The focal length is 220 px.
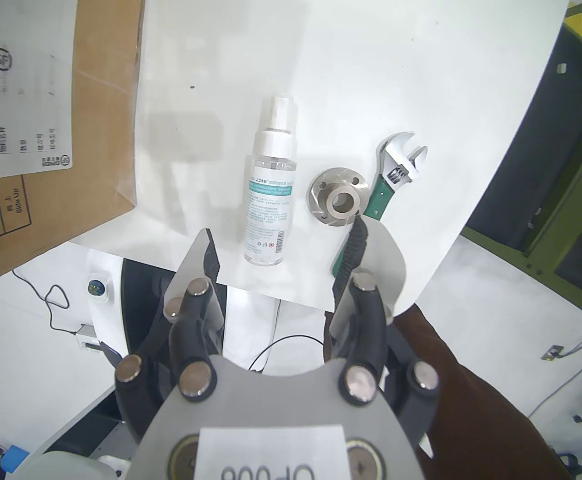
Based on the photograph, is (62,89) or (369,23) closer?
(62,89)

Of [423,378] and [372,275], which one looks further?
[372,275]

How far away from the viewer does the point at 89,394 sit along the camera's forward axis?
1.324 meters

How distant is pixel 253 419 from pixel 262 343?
699 millimetres

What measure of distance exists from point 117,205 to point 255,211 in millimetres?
130

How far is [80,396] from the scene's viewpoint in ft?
4.404

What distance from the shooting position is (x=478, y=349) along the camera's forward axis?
1122mm

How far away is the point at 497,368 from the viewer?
3.830ft

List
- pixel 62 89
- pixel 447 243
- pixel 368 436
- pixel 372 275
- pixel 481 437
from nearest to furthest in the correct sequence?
pixel 368 436, pixel 372 275, pixel 62 89, pixel 447 243, pixel 481 437

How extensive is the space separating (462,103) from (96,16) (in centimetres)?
28.3

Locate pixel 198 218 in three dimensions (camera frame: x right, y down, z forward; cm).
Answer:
(-8.9, -1.4, 23.0)

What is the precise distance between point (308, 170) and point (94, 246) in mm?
260

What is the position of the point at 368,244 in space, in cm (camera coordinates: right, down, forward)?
(3.7, 0.6, 9.3)

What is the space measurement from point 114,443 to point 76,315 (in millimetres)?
902

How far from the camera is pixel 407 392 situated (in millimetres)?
57

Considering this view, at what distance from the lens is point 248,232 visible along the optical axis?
0.652 feet

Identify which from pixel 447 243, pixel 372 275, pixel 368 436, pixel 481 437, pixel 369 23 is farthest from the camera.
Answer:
pixel 481 437

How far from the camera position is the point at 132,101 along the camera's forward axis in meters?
0.185

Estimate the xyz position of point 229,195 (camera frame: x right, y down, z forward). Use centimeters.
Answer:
(-5.3, -3.6, 21.9)

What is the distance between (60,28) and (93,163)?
8.6cm

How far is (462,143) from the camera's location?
187 mm

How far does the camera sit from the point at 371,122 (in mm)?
187

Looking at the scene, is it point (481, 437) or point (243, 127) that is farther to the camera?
point (481, 437)
